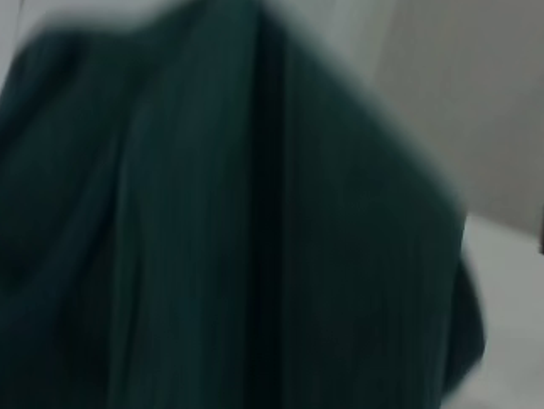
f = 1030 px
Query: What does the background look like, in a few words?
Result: Plain, pale grey and white surfaces
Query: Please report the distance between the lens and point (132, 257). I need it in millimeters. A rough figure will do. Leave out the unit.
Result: 273
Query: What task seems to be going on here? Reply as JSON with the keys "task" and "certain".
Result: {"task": "handling a dark green cloth or garment", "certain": false}
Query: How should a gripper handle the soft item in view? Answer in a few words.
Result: Pinch a fold and lift gently
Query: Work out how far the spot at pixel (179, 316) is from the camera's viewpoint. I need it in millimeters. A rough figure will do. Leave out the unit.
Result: 278
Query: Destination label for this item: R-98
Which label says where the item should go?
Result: The item should go to R-98.
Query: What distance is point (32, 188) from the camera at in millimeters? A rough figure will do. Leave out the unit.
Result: 302
